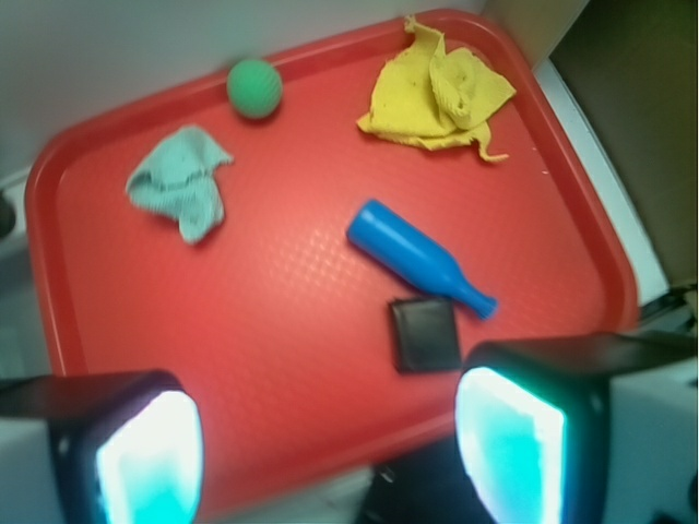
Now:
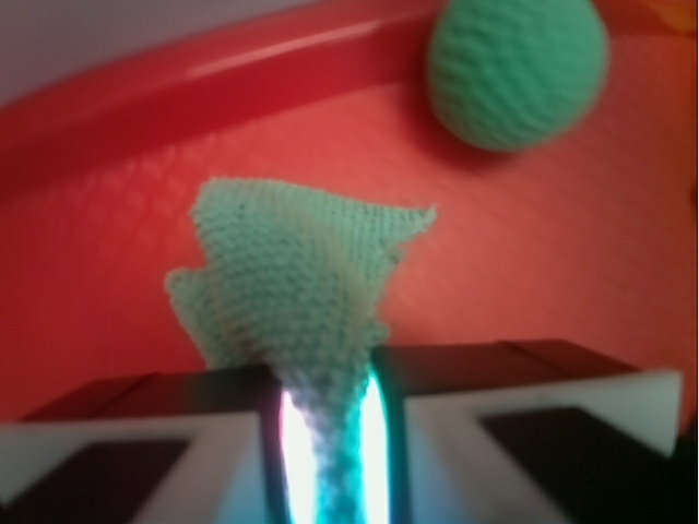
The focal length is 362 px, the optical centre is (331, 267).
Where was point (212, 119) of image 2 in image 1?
[175, 113]
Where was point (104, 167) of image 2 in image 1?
[139, 129]
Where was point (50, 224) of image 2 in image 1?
[119, 148]
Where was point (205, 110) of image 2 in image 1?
[173, 110]
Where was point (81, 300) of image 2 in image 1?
[128, 172]
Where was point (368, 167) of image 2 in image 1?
[226, 126]
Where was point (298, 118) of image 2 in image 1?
[204, 111]
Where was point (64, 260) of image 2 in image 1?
[123, 159]
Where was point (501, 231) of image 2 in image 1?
[273, 145]
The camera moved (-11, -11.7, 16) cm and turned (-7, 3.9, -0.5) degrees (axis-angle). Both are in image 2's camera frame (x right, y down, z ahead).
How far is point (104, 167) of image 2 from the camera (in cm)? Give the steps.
In image 1: (139, 129)
Lens distortion: too large to triangulate
Depth by eye ≈ 9.3 cm
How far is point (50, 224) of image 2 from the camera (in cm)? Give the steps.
In image 1: (119, 148)
Lens distortion: too large to triangulate
Depth by eye ≈ 9.3 cm
